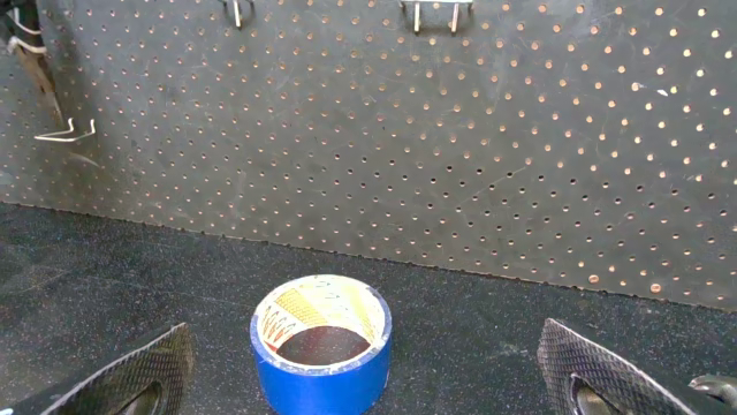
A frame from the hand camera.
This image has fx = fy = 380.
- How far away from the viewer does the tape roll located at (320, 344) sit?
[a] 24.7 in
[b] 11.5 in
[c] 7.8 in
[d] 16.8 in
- [b]
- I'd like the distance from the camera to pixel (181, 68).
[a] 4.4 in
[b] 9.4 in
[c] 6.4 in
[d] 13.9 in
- [d]
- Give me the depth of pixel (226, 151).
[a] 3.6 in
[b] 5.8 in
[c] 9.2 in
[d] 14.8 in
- [d]
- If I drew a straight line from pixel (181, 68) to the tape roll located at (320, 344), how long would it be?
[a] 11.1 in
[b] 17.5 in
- [a]
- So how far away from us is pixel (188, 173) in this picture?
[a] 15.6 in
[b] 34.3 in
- [a]
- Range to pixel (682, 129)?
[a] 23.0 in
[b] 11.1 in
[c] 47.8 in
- [b]
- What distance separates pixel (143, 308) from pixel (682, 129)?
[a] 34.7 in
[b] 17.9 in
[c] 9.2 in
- [b]
